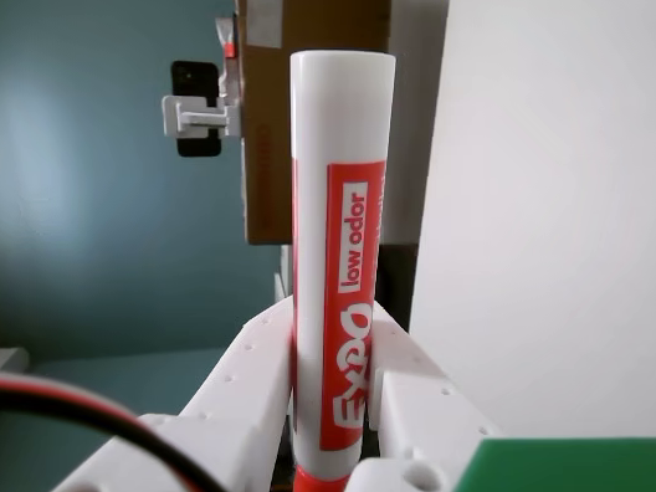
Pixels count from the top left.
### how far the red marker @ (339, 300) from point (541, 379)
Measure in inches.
10.5

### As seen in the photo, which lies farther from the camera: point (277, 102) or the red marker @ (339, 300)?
point (277, 102)

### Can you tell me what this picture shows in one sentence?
A red and white Expo low odor marker is held upright between white gripper fingers, with a brown cardboard box and a phone in a white holder behind it.

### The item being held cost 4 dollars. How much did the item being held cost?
4 dollars

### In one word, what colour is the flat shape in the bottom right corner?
Green

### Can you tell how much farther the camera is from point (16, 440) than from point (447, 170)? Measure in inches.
100.6

